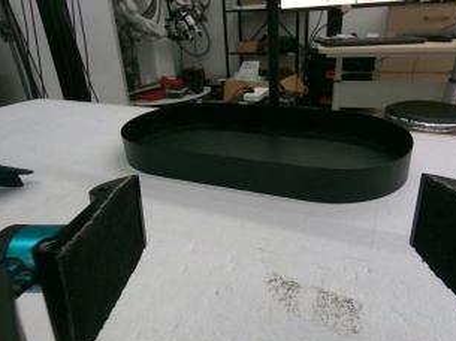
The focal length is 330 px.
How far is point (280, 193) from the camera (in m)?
0.262
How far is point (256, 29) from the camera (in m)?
3.158
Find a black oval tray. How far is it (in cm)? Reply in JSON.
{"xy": [266, 150], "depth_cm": 35.5}
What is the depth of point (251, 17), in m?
3.124
